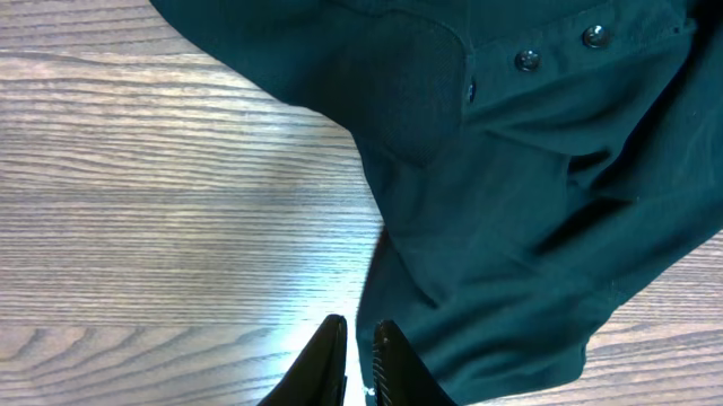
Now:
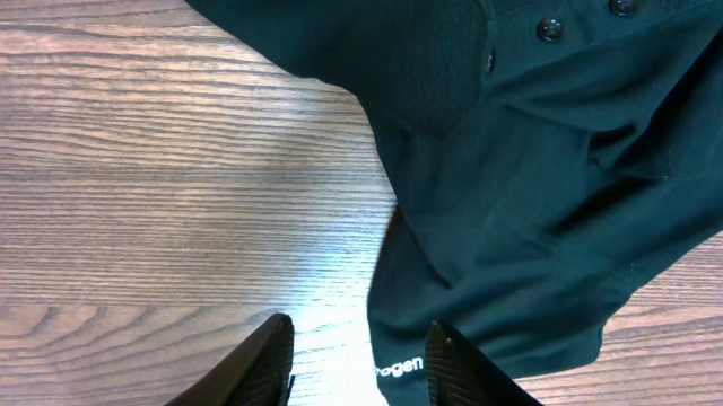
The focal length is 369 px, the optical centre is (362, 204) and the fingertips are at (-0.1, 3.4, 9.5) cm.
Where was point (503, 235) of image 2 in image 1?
[487, 255]
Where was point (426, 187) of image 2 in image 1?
[412, 209]
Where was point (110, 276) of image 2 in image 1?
[99, 298]
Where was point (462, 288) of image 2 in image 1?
[448, 307]
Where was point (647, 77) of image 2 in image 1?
[620, 105]
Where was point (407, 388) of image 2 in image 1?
out of view
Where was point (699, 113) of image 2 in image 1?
[667, 138]
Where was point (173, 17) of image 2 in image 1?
[166, 46]
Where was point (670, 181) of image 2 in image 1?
[642, 201]
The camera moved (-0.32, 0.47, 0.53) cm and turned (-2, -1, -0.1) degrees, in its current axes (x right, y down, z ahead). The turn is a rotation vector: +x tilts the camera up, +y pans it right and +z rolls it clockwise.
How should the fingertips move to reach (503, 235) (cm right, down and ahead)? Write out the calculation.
Same point in image 1: (487, 255)
Lens distortion: small
Corrected for the turn = (487, 255) rotated by (2, 1, 0.1) degrees = (494, 242)
Parallax in x = 494 - 503 = -9 px, too small to triangulate
Estimated depth ≈ 21.4 cm
Right of the camera = (x - centre x) · depth / focal length = (503 - 362) · 21.4 / 369 = 8.2 cm
Down from the camera = (y - centre y) · depth / focal length = (235 - 204) · 21.4 / 369 = 1.8 cm
Offset = (right, down, depth) - fingertips = (8.2, 1.8, 21.4) - (-0.1, 3.4, 9.5) = (8.3, -1.6, 11.9) cm
Between the fingers? no
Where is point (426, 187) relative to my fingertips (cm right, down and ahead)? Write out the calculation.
Same point in image 1: (412, 209)
Lens distortion: small
Corrected for the turn = (412, 209) rotated by (2, 1, 0.1) degrees = (419, 196)
Parallax in y = 196 - 187 = 9 px, too small to triangulate
Estimated depth ≈ 19.6 cm
Right of the camera = (x - centre x) · depth / focal length = (426 - 362) · 19.6 / 369 = 3.4 cm
Down from the camera = (y - centre y) · depth / focal length = (187 - 204) · 19.6 / 369 = -0.9 cm
Offset = (right, down, depth) - fingertips = (3.4, -0.9, 19.6) - (-0.1, 3.4, 9.5) = (3.5, -4.3, 10.1) cm
Between the fingers? no
